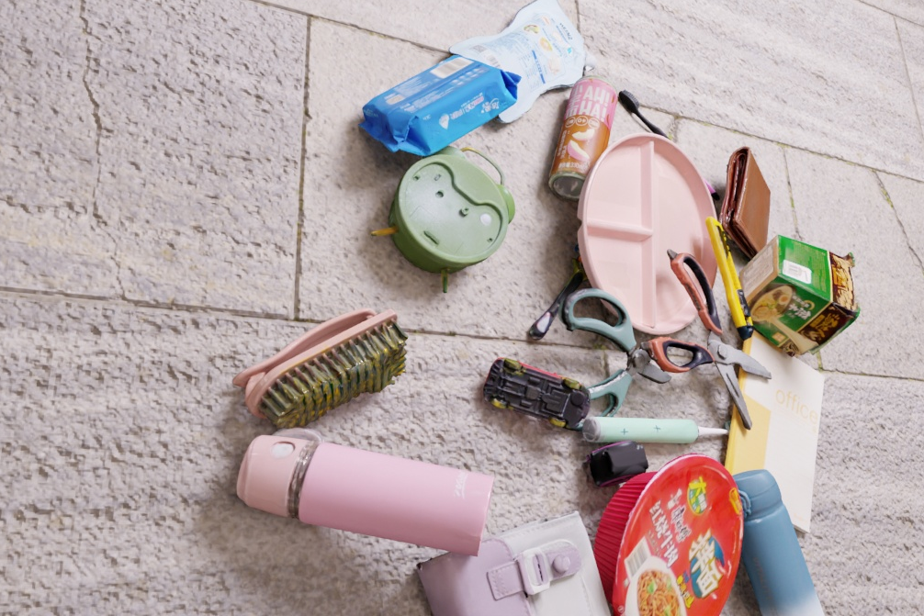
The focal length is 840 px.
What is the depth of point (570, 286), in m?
0.904
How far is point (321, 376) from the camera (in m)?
0.706
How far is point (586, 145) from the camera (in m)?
0.946
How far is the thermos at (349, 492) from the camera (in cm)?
69.1
